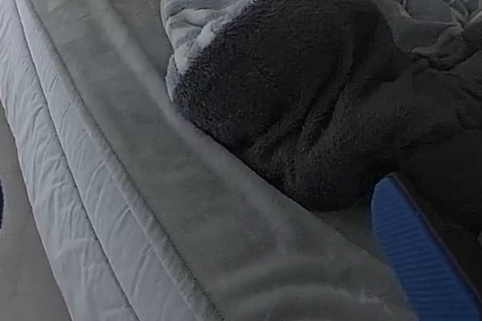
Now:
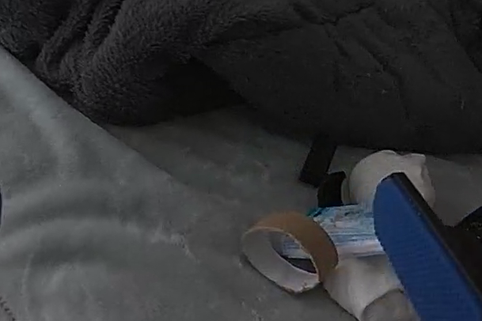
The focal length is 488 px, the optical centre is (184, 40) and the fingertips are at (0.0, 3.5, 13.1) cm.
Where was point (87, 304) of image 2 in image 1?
out of view
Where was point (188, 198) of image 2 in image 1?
[383, 269]
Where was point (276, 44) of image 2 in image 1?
[447, 148]
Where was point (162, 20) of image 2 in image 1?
[372, 128]
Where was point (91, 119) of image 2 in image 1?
[300, 204]
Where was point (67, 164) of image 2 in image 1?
[285, 241]
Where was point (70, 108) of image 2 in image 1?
[282, 194]
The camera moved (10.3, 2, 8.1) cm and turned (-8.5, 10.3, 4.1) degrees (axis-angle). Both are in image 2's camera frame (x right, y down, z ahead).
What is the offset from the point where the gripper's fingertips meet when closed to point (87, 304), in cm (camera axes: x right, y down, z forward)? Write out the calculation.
In image 1: out of view, so can't triangulate
Depth by eye ≈ 23.0 cm
Right of the camera ≈ -5.2 cm
Down from the camera ≈ 14.1 cm
Offset = (right, down, depth) − fingertips = (-5.2, 14.1, 23.0) − (0.0, 3.5, 13.1) = (-5.2, 10.6, 9.9) cm
Would closing now pinch that exact spot? no
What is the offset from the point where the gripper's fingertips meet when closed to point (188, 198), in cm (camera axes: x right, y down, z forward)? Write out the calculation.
In image 1: (383, 269)
Lens distortion: too large to triangulate
Depth by eye ≈ 30.5 cm
Right of the camera ≈ 0.3 cm
Down from the camera ≈ 10.3 cm
Offset = (right, down, depth) − fingertips = (0.3, 10.3, 30.5) − (0.0, 3.5, 13.1) = (0.3, 6.8, 17.4) cm
Would closing now pinch that exact spot? no
